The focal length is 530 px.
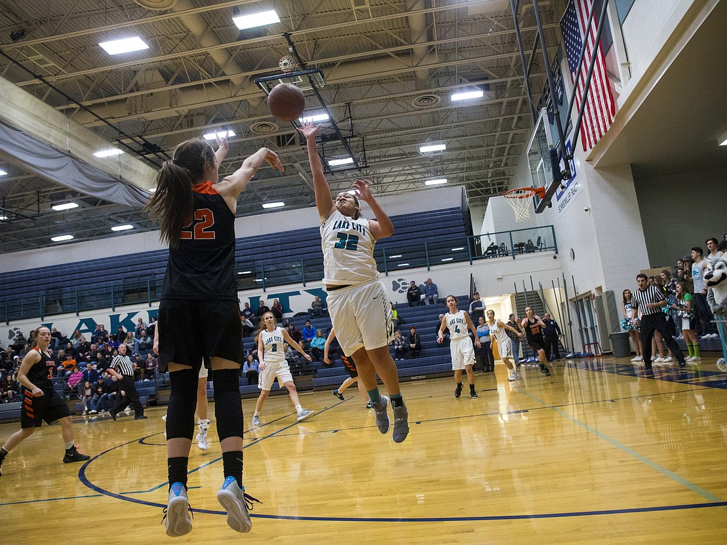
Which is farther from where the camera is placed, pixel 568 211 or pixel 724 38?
pixel 568 211

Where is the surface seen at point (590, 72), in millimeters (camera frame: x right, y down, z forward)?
(2454, -2162, 5755)

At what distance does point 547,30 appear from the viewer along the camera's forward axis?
15.9m

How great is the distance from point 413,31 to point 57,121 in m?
9.76

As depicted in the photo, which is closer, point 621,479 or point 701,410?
point 621,479

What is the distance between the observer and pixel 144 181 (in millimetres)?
16661

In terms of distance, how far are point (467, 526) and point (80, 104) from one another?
17281 mm

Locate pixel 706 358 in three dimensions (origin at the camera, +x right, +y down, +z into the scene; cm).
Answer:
(643, 162, 1004)

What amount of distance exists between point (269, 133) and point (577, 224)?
36.1 feet

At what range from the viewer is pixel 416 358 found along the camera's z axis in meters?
15.3

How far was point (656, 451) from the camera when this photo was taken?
3429 millimetres

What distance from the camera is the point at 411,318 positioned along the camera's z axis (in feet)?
58.1

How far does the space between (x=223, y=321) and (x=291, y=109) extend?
7.30ft

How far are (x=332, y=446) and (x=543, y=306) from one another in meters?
15.5

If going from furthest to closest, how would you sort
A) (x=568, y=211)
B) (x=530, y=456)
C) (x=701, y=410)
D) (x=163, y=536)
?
1. (x=568, y=211)
2. (x=701, y=410)
3. (x=530, y=456)
4. (x=163, y=536)

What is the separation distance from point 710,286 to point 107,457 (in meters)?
8.49

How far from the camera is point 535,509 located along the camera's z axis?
2.58m

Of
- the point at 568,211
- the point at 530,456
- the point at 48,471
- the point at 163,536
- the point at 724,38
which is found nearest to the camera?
the point at 163,536

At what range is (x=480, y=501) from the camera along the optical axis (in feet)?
9.22

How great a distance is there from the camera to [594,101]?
13.1m

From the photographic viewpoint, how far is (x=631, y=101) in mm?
11208

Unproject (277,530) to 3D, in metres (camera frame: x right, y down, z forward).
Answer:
(-0.44, 1.34, 2.74)

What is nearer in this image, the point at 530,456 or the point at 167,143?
the point at 530,456
